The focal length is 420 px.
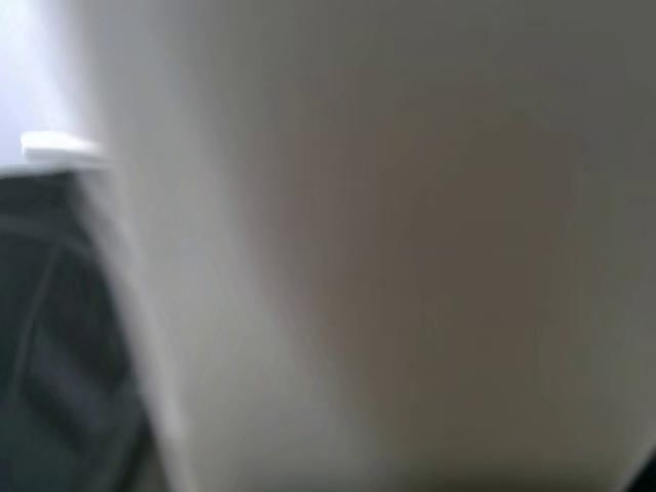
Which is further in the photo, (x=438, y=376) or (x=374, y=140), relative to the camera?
(x=438, y=376)

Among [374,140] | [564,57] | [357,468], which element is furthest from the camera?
[357,468]

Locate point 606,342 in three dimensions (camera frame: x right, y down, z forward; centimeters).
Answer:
(8.9, 3.3, 13.2)

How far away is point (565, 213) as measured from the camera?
0.12 metres

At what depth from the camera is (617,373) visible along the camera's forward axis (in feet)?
0.44

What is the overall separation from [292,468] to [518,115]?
129 millimetres

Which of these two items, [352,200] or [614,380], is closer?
[352,200]

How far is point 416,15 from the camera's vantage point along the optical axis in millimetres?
103

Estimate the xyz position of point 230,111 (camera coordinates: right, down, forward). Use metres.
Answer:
(-0.017, -0.023, 0.073)

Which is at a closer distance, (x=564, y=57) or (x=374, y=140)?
(x=374, y=140)

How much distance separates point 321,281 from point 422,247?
0.132 ft

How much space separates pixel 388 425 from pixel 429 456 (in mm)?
19

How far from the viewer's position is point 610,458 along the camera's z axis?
13.3cm

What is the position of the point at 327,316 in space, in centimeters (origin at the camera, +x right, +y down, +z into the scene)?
(0.0, 1.6, 8.9)

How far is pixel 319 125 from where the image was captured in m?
0.08

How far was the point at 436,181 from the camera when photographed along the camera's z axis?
6.9 cm

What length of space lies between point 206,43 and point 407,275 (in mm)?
82

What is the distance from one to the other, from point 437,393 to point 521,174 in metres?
0.08

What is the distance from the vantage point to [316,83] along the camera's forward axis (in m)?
0.08

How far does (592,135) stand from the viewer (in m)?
0.12

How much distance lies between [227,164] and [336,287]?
0.03 metres

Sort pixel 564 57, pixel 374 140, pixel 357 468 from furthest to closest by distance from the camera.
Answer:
pixel 357 468, pixel 564 57, pixel 374 140

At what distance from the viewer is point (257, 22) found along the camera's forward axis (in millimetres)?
66
